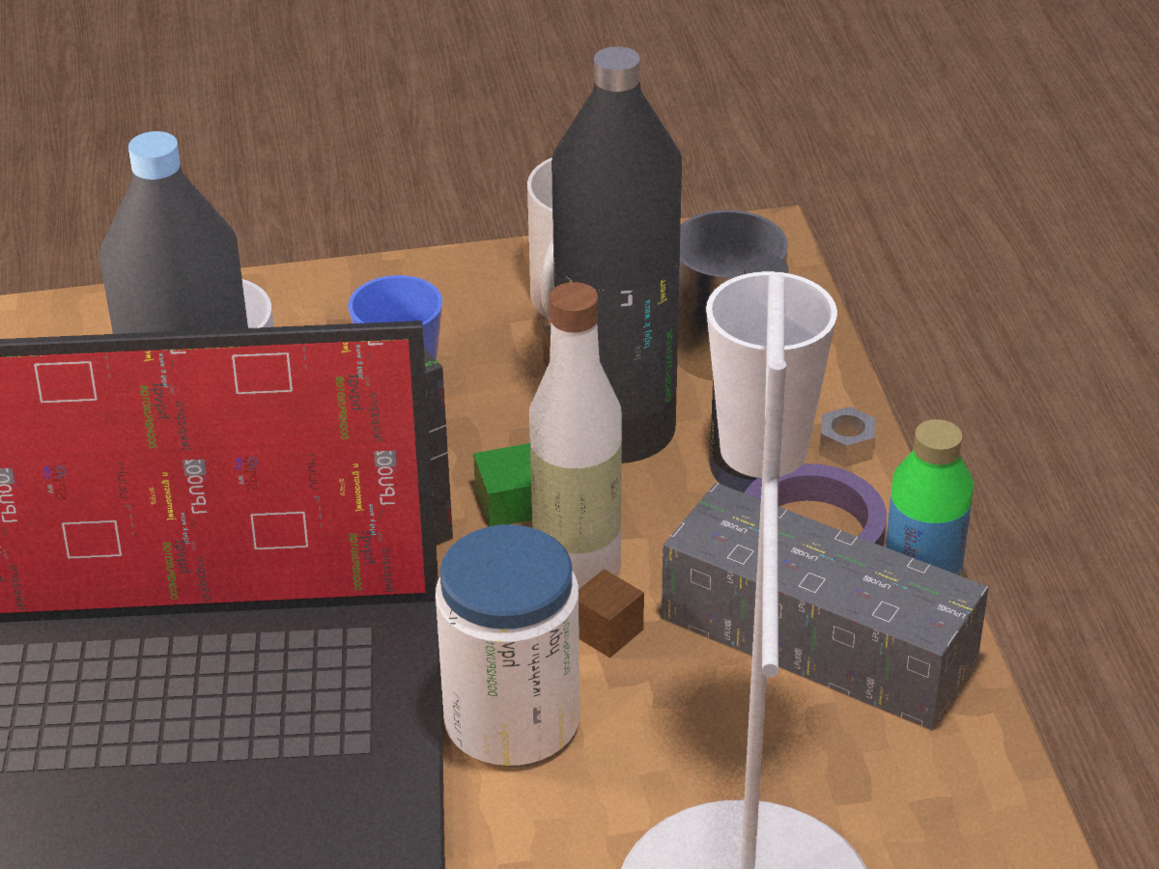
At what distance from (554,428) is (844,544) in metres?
0.204

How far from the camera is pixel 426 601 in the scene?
1.545 m

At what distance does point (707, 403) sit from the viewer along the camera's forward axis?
1.723 meters

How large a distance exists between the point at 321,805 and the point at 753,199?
1.989 metres

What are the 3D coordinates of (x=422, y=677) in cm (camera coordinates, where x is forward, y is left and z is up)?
(149.2, 10.1, -15.7)

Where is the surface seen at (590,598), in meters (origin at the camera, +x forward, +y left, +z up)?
(1.515, -0.007, -0.107)

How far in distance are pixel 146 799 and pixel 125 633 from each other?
0.148 metres

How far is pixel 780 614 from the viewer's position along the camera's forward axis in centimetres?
148.2

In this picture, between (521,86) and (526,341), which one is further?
(521,86)

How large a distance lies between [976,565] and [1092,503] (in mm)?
187

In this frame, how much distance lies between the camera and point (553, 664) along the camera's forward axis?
4.590 feet

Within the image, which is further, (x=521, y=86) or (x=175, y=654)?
(x=521, y=86)

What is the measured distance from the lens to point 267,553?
4.970ft

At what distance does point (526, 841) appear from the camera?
1.403 meters

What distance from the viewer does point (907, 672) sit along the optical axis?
145.0cm

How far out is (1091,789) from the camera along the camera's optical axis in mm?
2430

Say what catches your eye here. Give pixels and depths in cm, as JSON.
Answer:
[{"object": "bottle", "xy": [624, 243], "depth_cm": 154.6}]

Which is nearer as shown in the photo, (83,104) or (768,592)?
(768,592)
